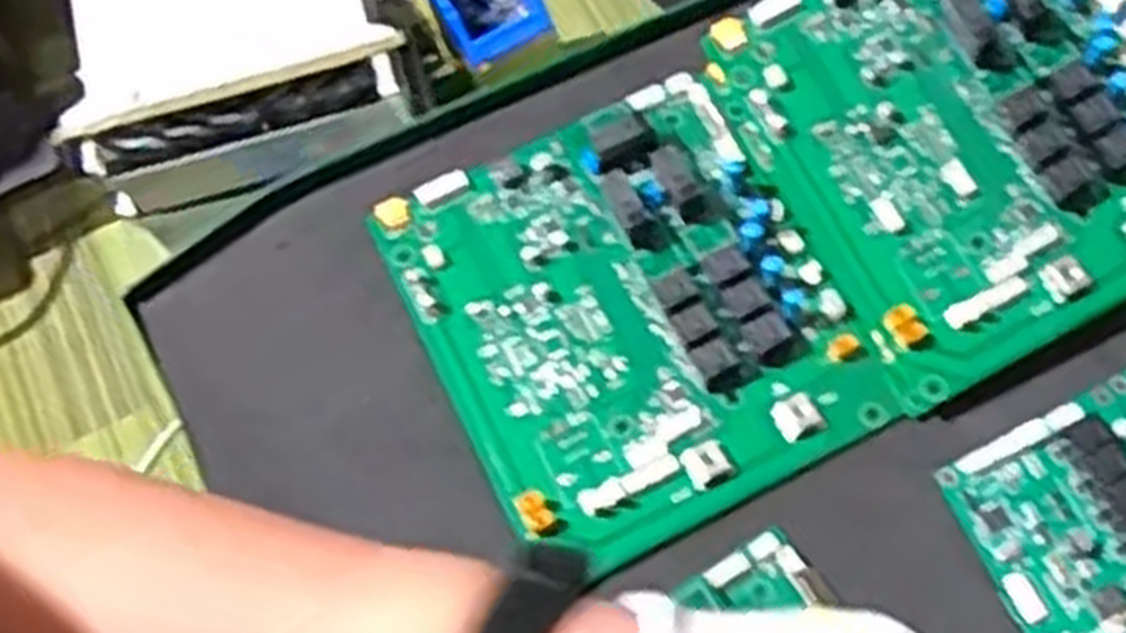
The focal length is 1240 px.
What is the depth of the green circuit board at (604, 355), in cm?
55.8
